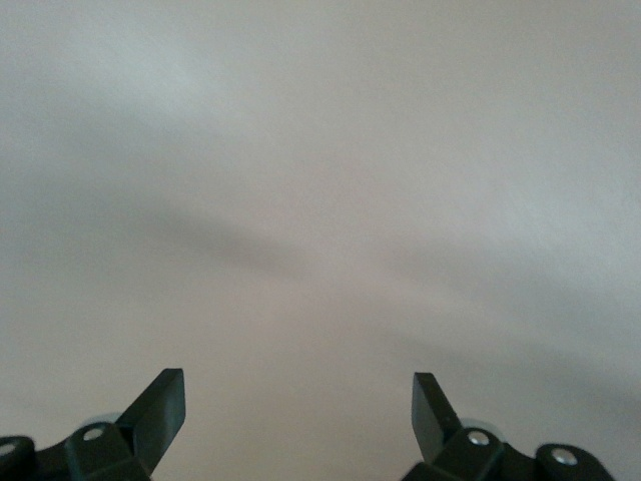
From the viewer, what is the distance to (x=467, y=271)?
0.328 metres

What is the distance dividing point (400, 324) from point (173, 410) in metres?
0.234

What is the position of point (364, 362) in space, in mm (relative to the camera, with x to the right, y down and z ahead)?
(36, 105, 348)

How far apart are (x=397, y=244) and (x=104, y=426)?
0.844 feet

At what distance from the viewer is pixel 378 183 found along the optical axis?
319mm

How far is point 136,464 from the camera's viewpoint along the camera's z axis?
0.085 metres

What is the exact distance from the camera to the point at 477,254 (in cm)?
32.5

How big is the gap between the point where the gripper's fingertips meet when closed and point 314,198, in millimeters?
189

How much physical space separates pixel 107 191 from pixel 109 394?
19.2cm

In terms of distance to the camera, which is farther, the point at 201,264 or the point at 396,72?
the point at 201,264

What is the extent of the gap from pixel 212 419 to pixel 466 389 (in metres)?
0.237

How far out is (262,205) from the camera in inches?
12.89

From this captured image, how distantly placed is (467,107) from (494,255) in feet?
0.401

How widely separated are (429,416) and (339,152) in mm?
232

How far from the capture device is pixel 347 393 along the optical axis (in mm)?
354

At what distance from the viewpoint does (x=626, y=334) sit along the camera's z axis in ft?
1.084

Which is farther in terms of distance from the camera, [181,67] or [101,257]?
[101,257]

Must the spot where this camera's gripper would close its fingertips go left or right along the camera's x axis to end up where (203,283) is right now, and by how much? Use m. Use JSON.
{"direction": "left", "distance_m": 0.095}

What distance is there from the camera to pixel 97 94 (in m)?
0.318

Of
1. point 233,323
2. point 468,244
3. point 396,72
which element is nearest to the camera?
point 396,72

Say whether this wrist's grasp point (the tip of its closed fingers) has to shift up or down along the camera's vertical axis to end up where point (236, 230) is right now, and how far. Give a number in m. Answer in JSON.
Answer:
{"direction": "up", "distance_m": 0.074}

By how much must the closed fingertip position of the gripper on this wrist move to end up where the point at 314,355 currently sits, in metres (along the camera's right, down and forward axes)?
(0.003, 0.037, 0.185)

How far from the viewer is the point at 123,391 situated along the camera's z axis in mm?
365

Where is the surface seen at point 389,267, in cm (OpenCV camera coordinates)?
(5.6, 1.9, 33.1)

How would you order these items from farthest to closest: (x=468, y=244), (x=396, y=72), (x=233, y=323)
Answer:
(x=233, y=323) > (x=468, y=244) > (x=396, y=72)

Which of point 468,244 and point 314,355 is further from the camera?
point 314,355

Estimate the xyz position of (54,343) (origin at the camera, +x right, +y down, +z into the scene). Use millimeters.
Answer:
(-252, 92, 360)
